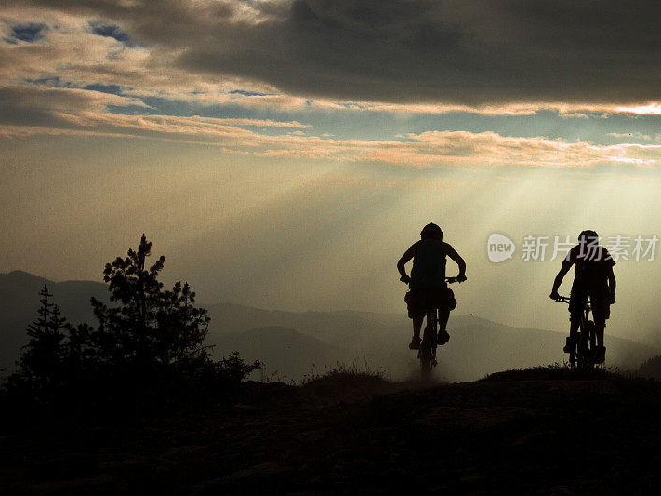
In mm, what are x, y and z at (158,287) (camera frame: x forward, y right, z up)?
(11379, -3107, -705)

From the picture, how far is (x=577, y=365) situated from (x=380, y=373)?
156 inches

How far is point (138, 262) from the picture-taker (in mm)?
11359

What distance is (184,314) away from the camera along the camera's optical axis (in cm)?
1144

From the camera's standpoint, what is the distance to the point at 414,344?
442 inches

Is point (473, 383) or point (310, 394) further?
point (310, 394)

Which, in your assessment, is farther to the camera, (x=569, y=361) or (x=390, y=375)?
(x=390, y=375)

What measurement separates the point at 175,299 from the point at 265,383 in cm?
230

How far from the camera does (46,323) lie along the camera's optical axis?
121ft

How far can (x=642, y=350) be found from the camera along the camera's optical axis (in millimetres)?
29833

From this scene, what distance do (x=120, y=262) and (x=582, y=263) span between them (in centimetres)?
811

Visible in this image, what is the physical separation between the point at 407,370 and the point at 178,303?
6.28m

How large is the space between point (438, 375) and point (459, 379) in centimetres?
53

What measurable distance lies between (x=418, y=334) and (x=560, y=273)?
9.29ft

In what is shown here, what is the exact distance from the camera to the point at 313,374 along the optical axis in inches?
529

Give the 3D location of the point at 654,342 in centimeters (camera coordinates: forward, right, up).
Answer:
(5984, 3039, -891)

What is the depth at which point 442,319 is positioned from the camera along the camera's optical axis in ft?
36.6

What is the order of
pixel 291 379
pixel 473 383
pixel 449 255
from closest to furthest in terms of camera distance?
pixel 473 383 < pixel 449 255 < pixel 291 379

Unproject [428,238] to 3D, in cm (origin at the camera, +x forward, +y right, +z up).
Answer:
(1087, 167, 16)

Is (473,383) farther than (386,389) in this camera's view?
No

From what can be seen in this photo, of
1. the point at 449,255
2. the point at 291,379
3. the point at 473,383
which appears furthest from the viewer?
the point at 291,379

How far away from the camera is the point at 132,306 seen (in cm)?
1111

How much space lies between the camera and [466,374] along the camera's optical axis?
1579 cm
